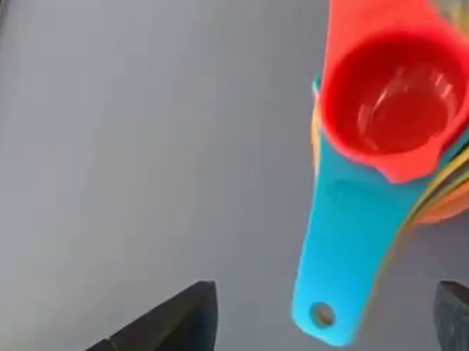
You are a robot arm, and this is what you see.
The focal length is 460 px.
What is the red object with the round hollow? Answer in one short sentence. It is a plastic measuring spoon.
Forward distance along the gripper's axis, fingertips to the teal handle located at [338, 268]? In centimetres, please. Just the number. 6.3
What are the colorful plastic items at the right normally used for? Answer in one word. Measuring
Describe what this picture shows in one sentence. A set of colorful plastic measuring spoons, with a red one on top and a blue handle sticking out, lies on a plain grey surface between two dark gripper tips.
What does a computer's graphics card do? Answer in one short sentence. It processes and produces the images shown on the screen.
The teal handle located at [338, 268], left or right of the fingertips, and how much? In centimetres, please. Just the number. Count right as positive. 1.0
